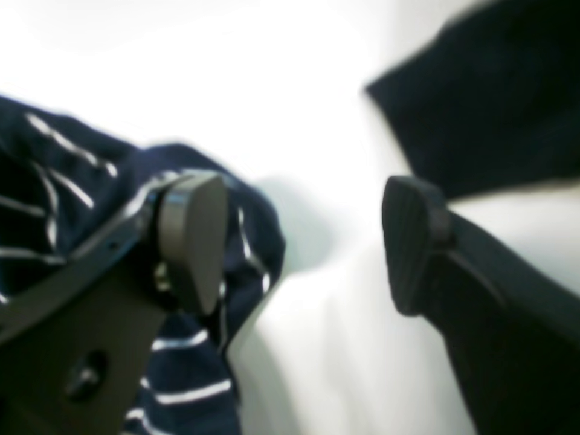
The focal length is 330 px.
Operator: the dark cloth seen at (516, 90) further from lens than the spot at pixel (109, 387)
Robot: Yes
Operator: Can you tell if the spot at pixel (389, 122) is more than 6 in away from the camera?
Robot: Yes
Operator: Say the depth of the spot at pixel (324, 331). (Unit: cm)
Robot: The depth is 18.4 cm.
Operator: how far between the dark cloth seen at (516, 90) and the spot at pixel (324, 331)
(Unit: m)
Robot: I'd say 0.168 m.
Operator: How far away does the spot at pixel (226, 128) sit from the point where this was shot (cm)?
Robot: The spot at pixel (226, 128) sits about 22.8 cm away.
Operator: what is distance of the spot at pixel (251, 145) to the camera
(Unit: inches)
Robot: Depth: 8.7 in.
